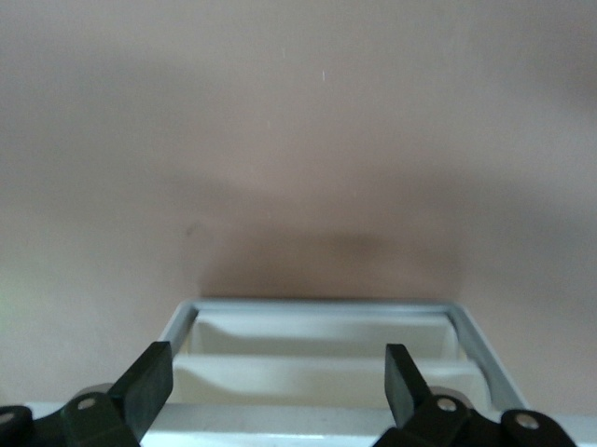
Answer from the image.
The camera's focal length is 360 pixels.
quick check: the drawer at (317, 368) left or right of the tool tip
A: right
B: left
Answer: A
At what distance from the camera does the drawer at (317, 368) appear?
A: 15 cm
B: 4 cm
C: 8 cm
D: 29 cm
Answer: D
